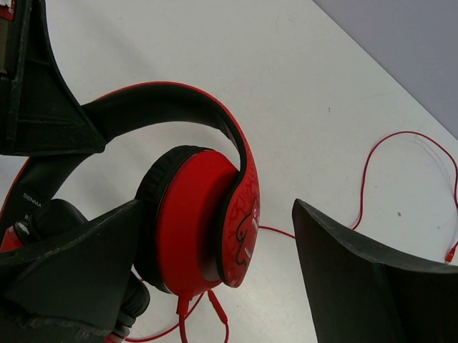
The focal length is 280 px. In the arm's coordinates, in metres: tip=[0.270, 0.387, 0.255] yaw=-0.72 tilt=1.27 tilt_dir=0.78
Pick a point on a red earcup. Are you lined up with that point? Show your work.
Red earcup: at (194, 215)
Going straight down, the gripper lands at: (217, 206)
Error right in the picture ≈ -0.013 m
Error up in the picture ≈ -0.007 m
Picture right, in the arm's axes = (cos(yaw), sin(yaw)) = (cos(-0.72), sin(-0.72)) = (0.752, -0.659)
Picture up, in the arm's axes = (-sin(yaw), cos(yaw)) = (0.659, 0.752)
Move = error right * picture right + error up * picture up = -0.013 * (0.752, -0.659) + (-0.007) * (0.659, 0.752) = (-0.014, 0.003) m
Goal = tip + move = (0.270, 0.387) + (-0.014, 0.003) = (0.256, 0.390) m
Distance to move = sqrt((-0.014)^2 + 0.003^2) = 0.014 m
Lined up (within 0.02 m)? 0.014 < 0.02, so yes
